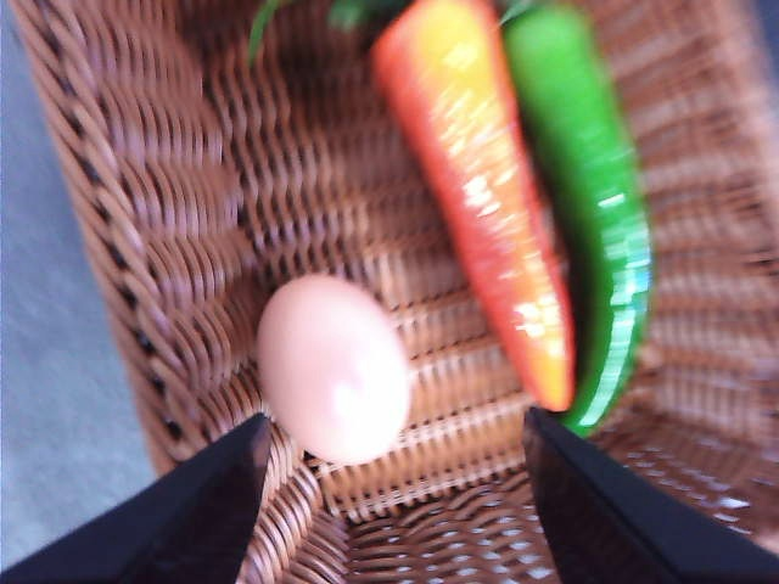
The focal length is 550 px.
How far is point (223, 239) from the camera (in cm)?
17.2
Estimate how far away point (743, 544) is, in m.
0.074
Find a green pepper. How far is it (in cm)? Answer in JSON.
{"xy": [569, 108], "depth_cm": 17.6}
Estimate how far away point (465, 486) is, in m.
0.205
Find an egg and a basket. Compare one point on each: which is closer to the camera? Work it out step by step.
Egg: at (331, 353), depth: about 15.5 cm
Basket: at (225, 179), depth: about 18.3 cm
Compare the depths: 15.5 < 18.3
Closer: egg
